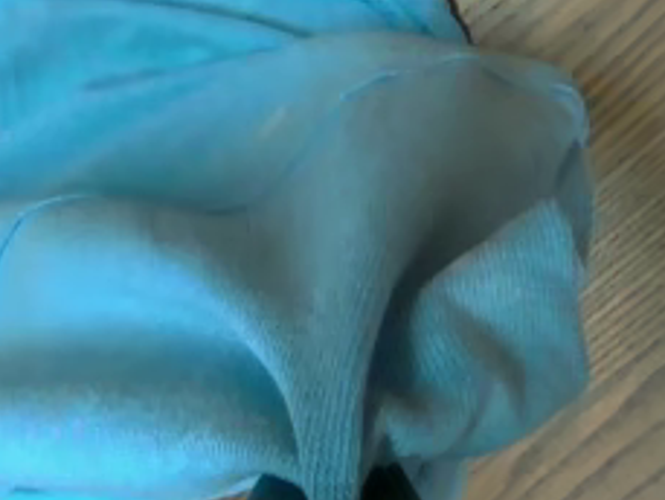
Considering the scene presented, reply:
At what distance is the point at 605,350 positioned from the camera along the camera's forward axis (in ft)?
1.01

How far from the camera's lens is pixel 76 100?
1.091ft

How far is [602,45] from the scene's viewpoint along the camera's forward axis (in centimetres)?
28.5

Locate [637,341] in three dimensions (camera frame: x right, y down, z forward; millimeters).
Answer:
(97, 29, 305)

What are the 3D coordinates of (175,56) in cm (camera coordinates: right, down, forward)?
(-5.4, -6.7, 32.2)

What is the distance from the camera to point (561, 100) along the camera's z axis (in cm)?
28.5

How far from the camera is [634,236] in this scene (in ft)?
0.97

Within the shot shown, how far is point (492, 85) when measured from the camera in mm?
275

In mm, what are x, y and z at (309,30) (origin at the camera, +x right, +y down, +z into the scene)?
(-8, -73, 307)

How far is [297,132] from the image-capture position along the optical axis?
29.6 cm

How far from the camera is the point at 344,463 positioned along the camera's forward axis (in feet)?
0.31

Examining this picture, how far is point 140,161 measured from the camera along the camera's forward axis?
0.32m
